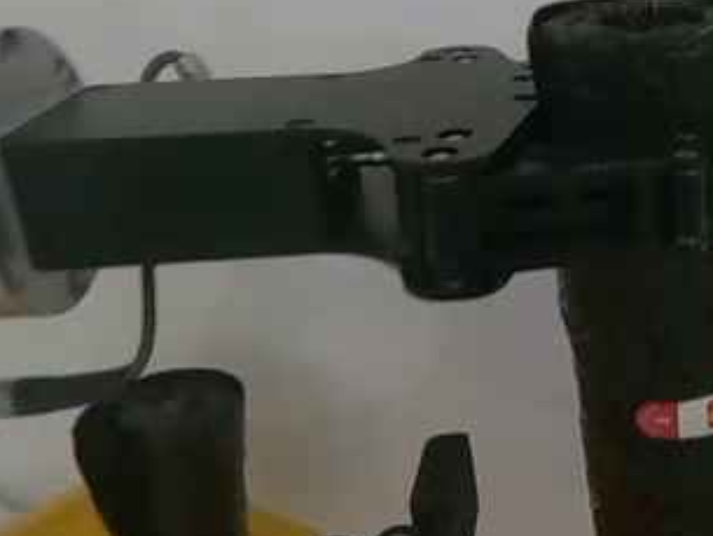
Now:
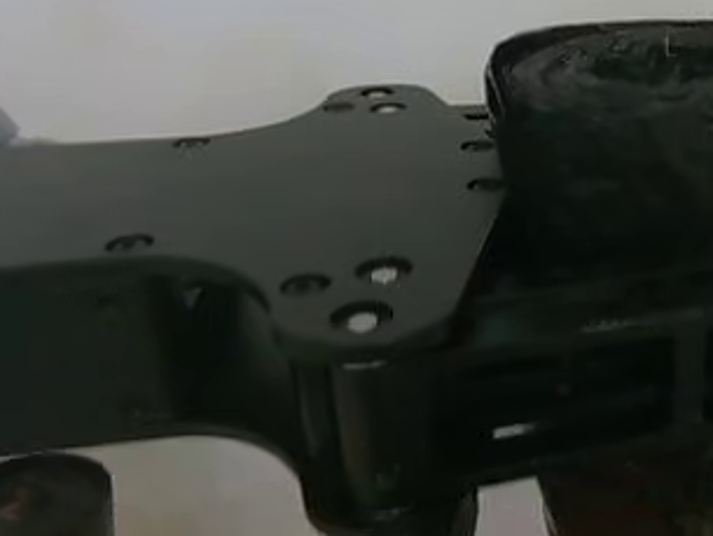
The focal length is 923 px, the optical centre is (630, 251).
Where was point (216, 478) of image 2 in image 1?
[324, 405]
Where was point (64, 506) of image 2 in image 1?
[211, 406]
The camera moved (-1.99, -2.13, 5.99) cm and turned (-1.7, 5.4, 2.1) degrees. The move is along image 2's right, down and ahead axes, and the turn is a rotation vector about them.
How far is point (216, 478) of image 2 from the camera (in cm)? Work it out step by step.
In image 1: (324, 405)
Lens distortion: small
With the camera's turn undone = (324, 405) rotated by (1.7, -5.4, -2.1) degrees = (231, 395)
Disparity in y = 395 - 478 = -83 px
Pixels from centre = 395 - 251 = 144 px
Depth = (focal length · move down - pixels from centre · move ahead) / disparity = (923 · (-2.13) - 144 · 5.99) / (-83) = (-1965.99 - 862.56) / (-83) = -2828.55 / (-83) = 34.1 cm
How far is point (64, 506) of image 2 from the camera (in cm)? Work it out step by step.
In image 1: (211, 406)
Lens distortion: too large to triangulate
Estimated depth ≈ 27.3 cm
